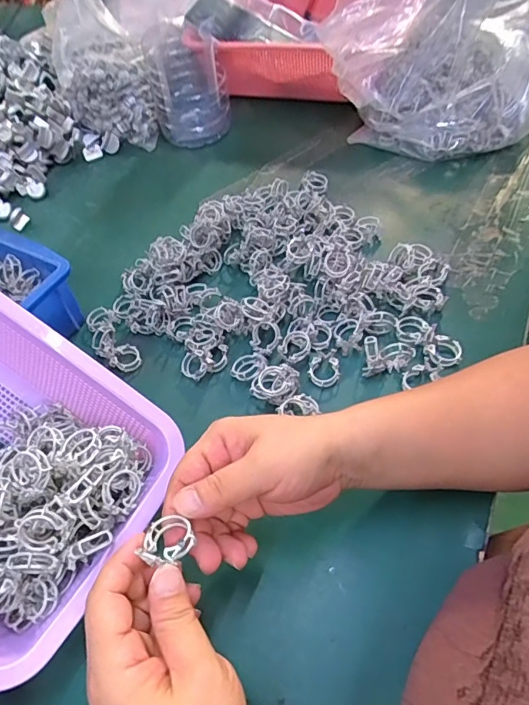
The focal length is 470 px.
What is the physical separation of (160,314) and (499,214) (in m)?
0.373

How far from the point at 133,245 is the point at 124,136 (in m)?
0.219

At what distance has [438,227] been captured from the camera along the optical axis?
529 millimetres

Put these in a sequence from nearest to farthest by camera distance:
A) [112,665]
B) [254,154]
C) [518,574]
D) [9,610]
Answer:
[112,665] → [518,574] → [9,610] → [254,154]

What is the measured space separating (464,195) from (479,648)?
1.538 ft

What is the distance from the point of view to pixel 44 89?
0.690 meters

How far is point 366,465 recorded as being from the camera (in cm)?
28.5

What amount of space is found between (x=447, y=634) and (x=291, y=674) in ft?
0.315

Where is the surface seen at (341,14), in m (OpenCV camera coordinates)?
(0.077, -0.349, 0.535)

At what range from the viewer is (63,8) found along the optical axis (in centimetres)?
59.1

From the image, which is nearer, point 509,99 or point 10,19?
point 509,99

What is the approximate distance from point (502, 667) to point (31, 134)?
75.5cm

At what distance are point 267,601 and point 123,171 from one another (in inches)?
22.51

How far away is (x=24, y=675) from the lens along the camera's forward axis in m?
0.235

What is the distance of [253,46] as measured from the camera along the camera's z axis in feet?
2.137

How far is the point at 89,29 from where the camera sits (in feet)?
2.201

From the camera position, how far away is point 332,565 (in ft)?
1.031

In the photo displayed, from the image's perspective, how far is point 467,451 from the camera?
29.8 cm

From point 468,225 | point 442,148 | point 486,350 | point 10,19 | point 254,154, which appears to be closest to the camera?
point 486,350

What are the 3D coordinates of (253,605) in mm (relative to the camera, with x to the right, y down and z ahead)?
(-8, 170, 299)

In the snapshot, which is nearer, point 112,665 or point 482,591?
point 112,665

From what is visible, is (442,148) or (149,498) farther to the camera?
(442,148)

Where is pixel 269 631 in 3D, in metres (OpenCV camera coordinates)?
(0.003, 0.182, 0.289)
